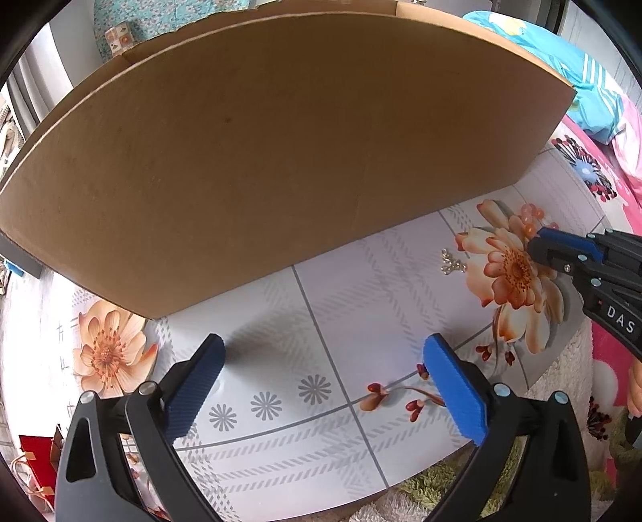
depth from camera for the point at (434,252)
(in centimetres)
About 13 centimetres.
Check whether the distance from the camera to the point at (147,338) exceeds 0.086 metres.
Yes.
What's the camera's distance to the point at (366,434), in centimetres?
About 10 centimetres.
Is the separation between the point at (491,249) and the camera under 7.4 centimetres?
No.
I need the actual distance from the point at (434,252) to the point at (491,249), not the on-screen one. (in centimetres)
About 5 centimetres.
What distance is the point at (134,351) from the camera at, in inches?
About 4 inches.
